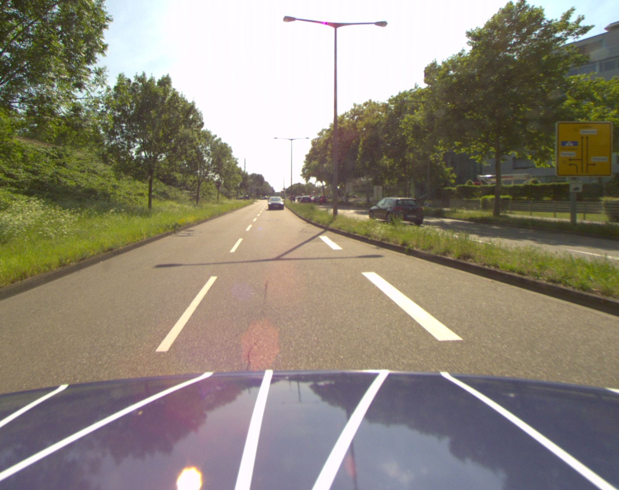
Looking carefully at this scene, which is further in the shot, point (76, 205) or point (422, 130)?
point (422, 130)

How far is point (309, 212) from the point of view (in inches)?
827

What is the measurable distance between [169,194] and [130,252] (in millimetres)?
27001

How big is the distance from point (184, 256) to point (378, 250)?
555 cm

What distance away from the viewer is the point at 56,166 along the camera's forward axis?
2221 cm

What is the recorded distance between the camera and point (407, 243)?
9.63 m

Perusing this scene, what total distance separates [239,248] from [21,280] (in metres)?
6.04

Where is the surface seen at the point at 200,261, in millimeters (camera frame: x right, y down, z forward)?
(-2893, 412, 8765)

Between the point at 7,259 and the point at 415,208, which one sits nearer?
the point at 7,259

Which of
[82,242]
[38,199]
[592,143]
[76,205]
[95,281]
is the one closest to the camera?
[95,281]

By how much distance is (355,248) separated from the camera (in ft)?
35.0

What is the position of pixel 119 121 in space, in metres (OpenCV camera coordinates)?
(-12.87, -8.22, 20.77)

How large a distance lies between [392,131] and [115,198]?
2713 cm

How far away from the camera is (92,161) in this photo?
90.6 feet

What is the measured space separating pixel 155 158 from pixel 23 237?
14.1 m

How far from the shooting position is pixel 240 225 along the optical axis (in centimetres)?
1907

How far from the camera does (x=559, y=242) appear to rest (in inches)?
554

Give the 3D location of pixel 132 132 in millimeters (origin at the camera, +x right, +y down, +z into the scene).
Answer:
(-13341, -8346, 23372)

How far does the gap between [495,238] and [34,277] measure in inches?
586

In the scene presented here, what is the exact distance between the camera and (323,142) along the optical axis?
6900 centimetres

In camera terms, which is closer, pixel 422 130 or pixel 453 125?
pixel 453 125

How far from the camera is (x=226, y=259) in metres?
8.92

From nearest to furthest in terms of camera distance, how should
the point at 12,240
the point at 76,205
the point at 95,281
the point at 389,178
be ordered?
the point at 95,281 < the point at 12,240 < the point at 76,205 < the point at 389,178
